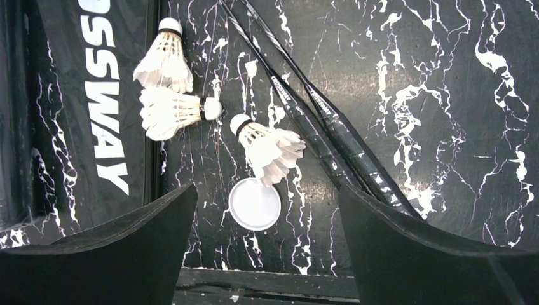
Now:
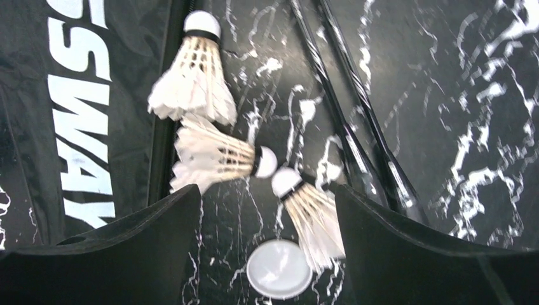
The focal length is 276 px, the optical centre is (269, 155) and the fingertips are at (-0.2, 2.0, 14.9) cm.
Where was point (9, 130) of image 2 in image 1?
[67, 125]
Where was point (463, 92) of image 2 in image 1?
[368, 27]
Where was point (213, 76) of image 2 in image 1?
[172, 53]
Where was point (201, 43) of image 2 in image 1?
[165, 36]
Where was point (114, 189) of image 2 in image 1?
[124, 153]
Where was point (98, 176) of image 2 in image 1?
[115, 144]
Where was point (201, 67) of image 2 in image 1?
[163, 49]
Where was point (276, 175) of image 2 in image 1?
[231, 120]
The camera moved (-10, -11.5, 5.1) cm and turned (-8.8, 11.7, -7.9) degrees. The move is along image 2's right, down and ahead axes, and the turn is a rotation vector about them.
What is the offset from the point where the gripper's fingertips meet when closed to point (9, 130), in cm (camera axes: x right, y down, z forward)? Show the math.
In image 1: (67, 125)
Lens distortion: small
Corrected for the turn = (67, 125) rotated by (8.8, -11.7, 7.9) degrees = (-37, 30)
Shift in y = 30 − 130 = -100 px
Pixels from centre = 30 − 155 = -125 px
Depth = (focal length × move down − pixels from centre × move ahead) / shift = (276 × (-11.5) − (-125) × 5.1) / (-100) = (-3174 − (-637.5)) / (-100) = -2536.5 / (-100) = 25.4 cm
Right of the camera ≈ -24.4 cm
Down from the camera ≈ -2.3 cm
Offset = (right, down, depth) − fingertips = (-24.4, -2.3, 25.4) − (-0.2, 2.0, 14.9) = (-24.2, -4.3, 10.5) cm
Between the fingers? no
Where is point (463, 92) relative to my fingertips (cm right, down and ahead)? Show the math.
In image 1: (368, 27)
Lens distortion: small
Corrected for the turn = (368, 27) rotated by (8.8, -11.7, 7.9) degrees = (333, -7)
Shift in x = 333 − 463 = -130 px
Pixels from centre = 333 − 269 = 64 px
Depth = (focal length × move right − pixels from centre × move ahead) / shift = (276 × (-10) − 64 × 5.1) / (-130) = (-2760 − 326.4) / (-130) = -3086.4 / (-130) = 23.7 cm
Right of the camera ≈ 16.8 cm
Down from the camera ≈ -5.5 cm
Offset = (right, down, depth) − fingertips = (16.8, -5.5, 23.7) − (-0.2, 2.0, 14.9) = (17.0, -7.5, 8.8) cm
Between the fingers? no
